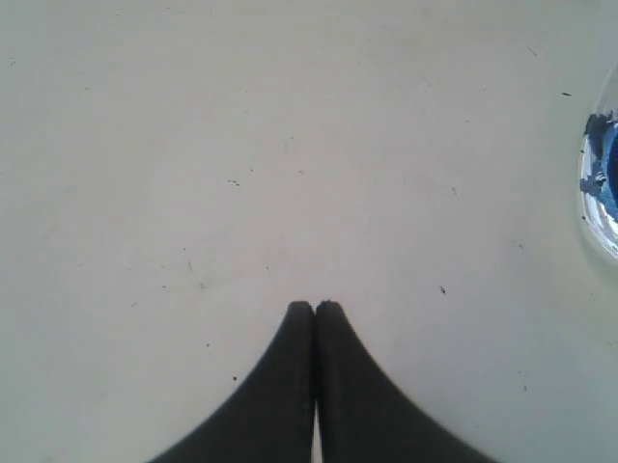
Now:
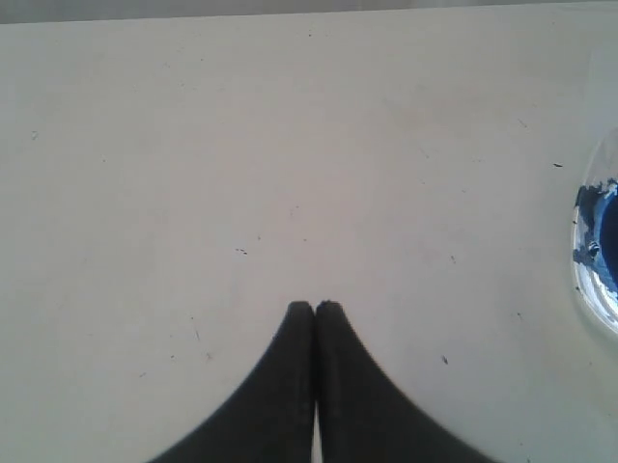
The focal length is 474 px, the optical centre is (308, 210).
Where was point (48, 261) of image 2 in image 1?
[31, 193]
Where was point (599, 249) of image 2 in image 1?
[606, 179]
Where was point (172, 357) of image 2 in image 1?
[163, 288]
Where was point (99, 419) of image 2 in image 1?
[90, 348]
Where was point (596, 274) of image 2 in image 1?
[602, 205]
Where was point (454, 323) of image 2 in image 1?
[453, 254]
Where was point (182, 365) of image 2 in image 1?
[175, 296]
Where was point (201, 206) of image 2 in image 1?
[190, 137]
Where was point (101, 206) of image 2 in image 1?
[85, 137]
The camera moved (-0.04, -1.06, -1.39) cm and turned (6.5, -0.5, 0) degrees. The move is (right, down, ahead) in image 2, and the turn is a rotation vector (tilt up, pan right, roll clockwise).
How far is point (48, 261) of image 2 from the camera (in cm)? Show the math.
In image 1: (31, 193)
Lens distortion: small
With the camera's turn undone = (31, 193) rotated by (-6.5, 0.5, 0) degrees = (36, 247)
Shift in y = 247 − 261 = -14 px
Pixels from centre = 247 − 210 = 37 px
Depth = (focal length × move down − pixels from centre × move ahead) ÷ shift = (474 × (-1.06) − 37 × (-1.39)) ÷ (-14) = (-502.44 − (-51.43)) ÷ (-14) = -451.01 ÷ (-14) = 32.2 cm
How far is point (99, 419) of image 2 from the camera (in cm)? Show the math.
In image 1: (90, 348)
Lens distortion: small
With the camera's turn undone = (90, 348) rotated by (-6.5, 0.5, 0) degrees = (86, 408)
Shift in x = 86 − 99 = -13 px
Pixels from centre = 86 − 308 = -222 px
Depth = (focal length × move right − pixels from centre × move ahead) ÷ shift = (474 × (-0.04) − (-222) × (-1.39)) ÷ (-13) = (-18.96 − 308.58) ÷ (-13) = -327.54 ÷ (-13) = 25.2 cm
